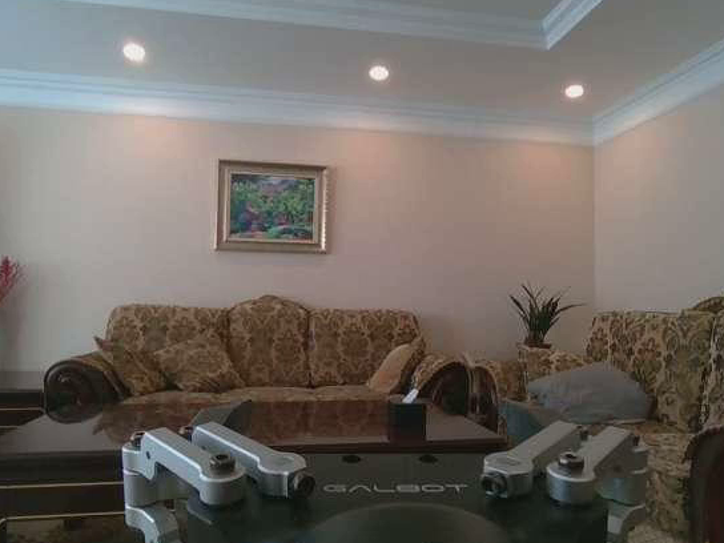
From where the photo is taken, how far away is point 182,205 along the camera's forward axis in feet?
11.90

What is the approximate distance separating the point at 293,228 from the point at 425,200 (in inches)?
40.12

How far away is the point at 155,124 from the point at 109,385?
6.233 ft

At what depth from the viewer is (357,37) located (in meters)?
3.04

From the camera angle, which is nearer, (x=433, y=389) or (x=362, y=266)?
(x=433, y=389)

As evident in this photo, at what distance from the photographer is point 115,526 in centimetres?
204.4

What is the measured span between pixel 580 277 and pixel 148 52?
11.473 ft

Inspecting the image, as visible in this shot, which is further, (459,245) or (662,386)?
(459,245)

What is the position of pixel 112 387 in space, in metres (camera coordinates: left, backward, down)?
(1.304, -2.660, 0.609)

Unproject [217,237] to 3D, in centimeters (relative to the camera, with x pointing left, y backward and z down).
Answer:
(101.6, -364.6, -23.7)

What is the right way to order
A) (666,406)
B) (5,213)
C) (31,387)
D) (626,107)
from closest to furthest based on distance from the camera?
(666,406) → (31,387) → (5,213) → (626,107)

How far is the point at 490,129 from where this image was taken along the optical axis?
162.19 inches

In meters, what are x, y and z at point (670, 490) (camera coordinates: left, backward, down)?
(-0.915, -1.527, 0.651)

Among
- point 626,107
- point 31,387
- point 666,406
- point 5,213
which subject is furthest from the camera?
point 626,107

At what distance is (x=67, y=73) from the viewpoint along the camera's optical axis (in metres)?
3.48

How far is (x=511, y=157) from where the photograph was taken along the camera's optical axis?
4.14 m

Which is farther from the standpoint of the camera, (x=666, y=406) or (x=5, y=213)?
(x=5, y=213)

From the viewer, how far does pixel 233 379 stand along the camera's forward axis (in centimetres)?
314.8

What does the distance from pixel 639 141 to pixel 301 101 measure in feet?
8.06

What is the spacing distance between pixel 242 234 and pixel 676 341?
269.3 centimetres

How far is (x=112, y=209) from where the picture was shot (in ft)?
11.58

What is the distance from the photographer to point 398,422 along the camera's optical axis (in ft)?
6.16

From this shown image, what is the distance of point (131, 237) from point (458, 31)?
2.48 meters
